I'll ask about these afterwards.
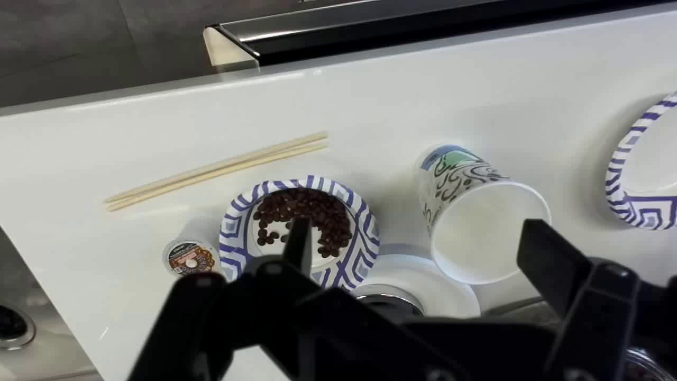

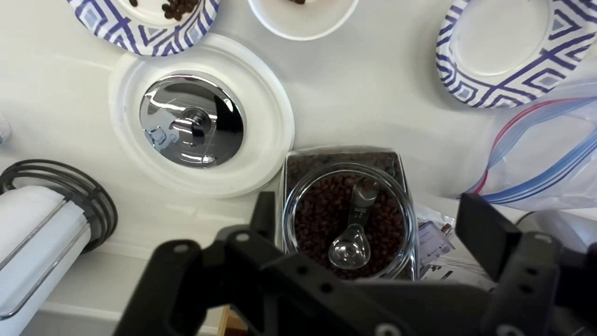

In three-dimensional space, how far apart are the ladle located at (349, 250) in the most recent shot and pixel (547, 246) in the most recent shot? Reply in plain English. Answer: Between the ladle located at (349, 250) in the most recent shot and pixel (547, 246) in the most recent shot, the distance is 9.1 inches.
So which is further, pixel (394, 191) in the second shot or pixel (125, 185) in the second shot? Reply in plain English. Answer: In terms of distance to the camera, between pixel (394, 191) in the second shot and pixel (125, 185) in the second shot the larger belongs to pixel (125, 185) in the second shot.
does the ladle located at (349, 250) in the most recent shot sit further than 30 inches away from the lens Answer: No
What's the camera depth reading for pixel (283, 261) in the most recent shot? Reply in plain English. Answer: Measured from the camera, pixel (283, 261) in the most recent shot is 3.8 inches away.
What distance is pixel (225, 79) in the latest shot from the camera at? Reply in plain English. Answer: From where the picture was taken, pixel (225, 79) in the latest shot is about 15.9 inches away.
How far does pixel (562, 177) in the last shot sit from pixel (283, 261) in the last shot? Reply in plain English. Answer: The estimated distance from pixel (562, 177) in the last shot to pixel (283, 261) in the last shot is 15.0 inches.
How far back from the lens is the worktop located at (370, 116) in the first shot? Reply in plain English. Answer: Measured from the camera, the worktop located at (370, 116) in the first shot is 13.7 inches away.
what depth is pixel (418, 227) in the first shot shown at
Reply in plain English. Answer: The depth of pixel (418, 227) in the first shot shown is 16.1 inches.
